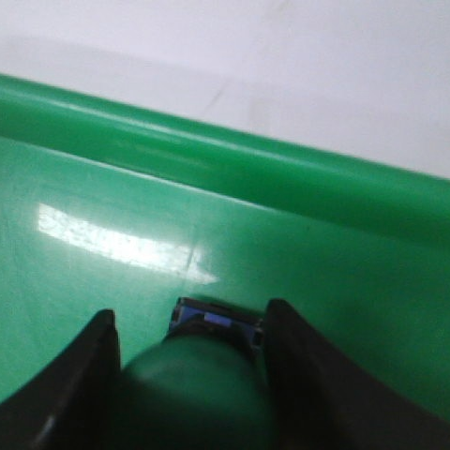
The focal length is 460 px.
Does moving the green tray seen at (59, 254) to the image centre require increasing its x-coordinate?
yes
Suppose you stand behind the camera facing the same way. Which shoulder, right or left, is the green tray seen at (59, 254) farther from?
right
